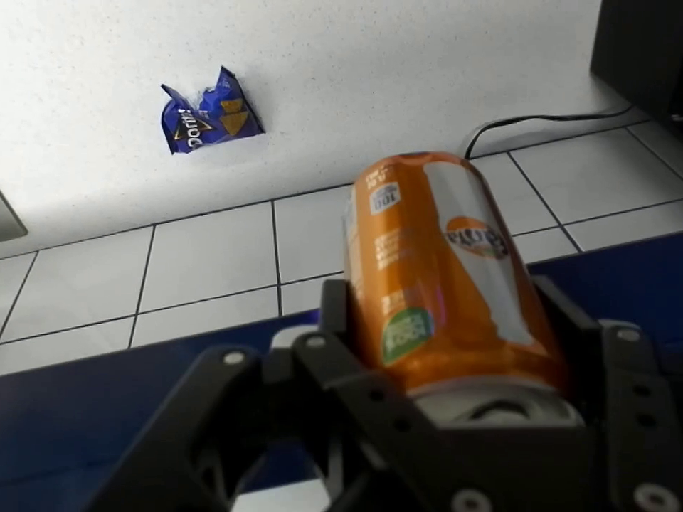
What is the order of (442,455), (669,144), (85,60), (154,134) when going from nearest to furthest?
(442,455) < (85,60) < (154,134) < (669,144)

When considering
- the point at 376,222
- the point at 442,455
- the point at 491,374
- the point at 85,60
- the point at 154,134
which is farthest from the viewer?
the point at 154,134

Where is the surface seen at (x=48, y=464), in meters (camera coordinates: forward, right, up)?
(0.188, -0.105, -0.075)

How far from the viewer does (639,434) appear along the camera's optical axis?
0.081 m

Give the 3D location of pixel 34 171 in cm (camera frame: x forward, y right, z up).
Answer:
(77.9, -46.1, 12.8)

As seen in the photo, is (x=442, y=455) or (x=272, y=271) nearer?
(x=442, y=455)

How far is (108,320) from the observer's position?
2.397ft

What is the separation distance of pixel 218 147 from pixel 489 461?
0.770 metres

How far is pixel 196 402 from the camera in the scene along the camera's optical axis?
0.099 metres

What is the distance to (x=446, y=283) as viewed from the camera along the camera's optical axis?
0.435ft

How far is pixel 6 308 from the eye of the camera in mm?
780

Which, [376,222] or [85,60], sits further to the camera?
[85,60]

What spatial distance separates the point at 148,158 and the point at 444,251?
74.3cm

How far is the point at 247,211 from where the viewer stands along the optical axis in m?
0.865

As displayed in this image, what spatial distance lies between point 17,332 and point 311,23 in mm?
596

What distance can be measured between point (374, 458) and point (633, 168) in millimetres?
863

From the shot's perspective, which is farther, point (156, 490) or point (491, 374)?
point (491, 374)

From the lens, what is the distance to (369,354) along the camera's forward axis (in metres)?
0.131

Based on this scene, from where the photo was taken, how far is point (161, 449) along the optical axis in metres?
0.087

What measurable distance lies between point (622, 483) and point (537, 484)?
13mm

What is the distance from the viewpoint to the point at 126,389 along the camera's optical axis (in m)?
0.207

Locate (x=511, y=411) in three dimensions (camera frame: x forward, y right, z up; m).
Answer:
(0.115, 0.037, -0.034)

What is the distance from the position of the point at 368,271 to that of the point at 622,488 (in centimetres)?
8.8
